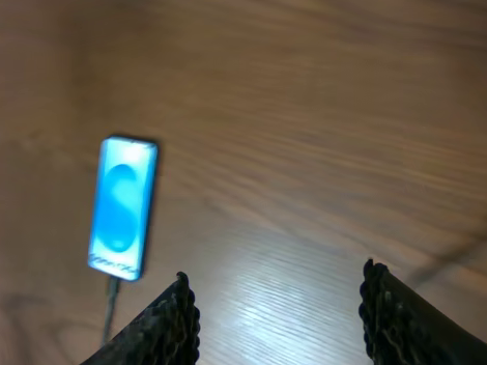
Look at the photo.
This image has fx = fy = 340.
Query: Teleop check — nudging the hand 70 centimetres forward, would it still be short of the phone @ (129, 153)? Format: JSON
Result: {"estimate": false}
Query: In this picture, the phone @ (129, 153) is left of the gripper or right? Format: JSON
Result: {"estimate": "left"}
